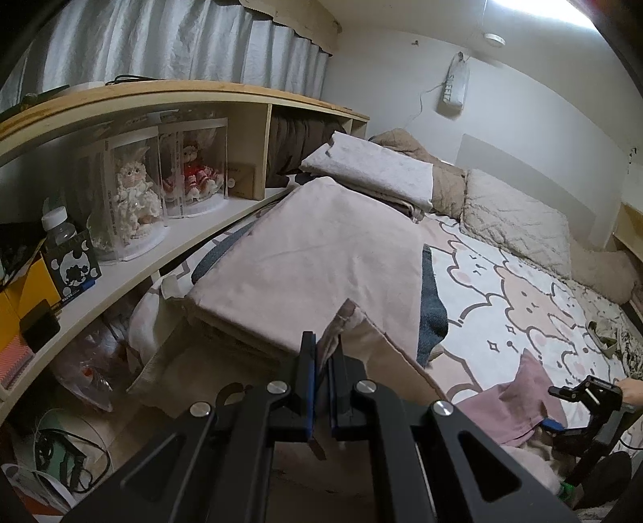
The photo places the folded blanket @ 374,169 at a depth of 18.8 in.
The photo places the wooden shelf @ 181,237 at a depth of 16.0 in.
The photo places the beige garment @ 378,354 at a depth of 4.4 in.
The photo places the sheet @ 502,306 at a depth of 19.0 in.
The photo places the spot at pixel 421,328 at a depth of 10.2 in.
